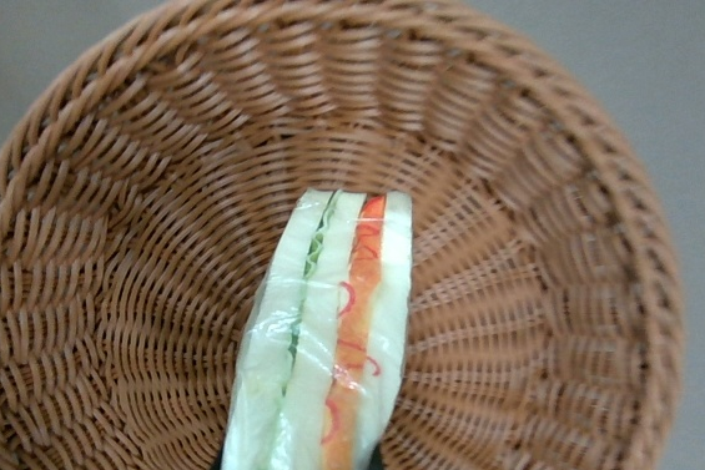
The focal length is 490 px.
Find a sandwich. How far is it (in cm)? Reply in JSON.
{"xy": [318, 387], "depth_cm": 13.8}
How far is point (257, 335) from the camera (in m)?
0.148
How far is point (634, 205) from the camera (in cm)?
17.8
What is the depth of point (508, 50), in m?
0.170
